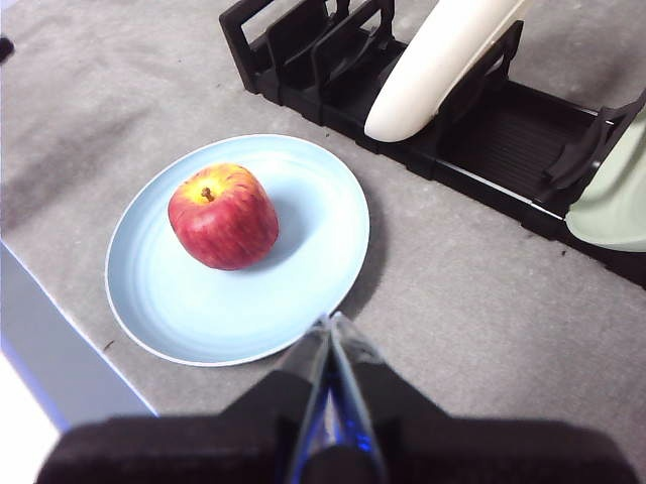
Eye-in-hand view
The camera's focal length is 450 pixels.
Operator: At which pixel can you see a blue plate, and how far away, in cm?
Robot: (304,292), 32.6 centimeters
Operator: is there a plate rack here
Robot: yes
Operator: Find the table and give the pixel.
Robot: (474,292)
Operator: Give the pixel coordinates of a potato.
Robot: not in frame
